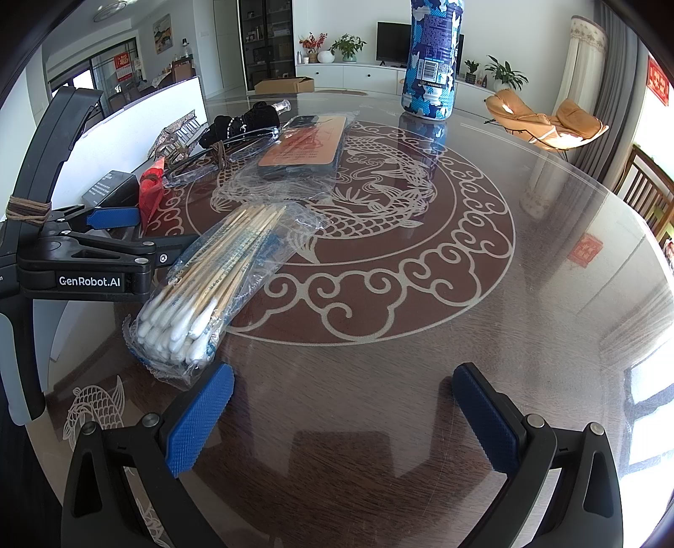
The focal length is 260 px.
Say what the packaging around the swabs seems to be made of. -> Clear plastic
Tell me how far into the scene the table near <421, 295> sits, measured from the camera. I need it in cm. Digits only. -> 14.1
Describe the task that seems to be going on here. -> Robotic grippers seem to be handling a clear bag of cotton swabs over a table.
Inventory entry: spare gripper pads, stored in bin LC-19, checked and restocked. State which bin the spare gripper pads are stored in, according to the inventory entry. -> The spare gripper pads are stored in bin LC-19.
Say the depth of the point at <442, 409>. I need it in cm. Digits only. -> 10.4
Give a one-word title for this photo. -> Tabletop
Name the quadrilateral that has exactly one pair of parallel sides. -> A trapezoid (trapezium)
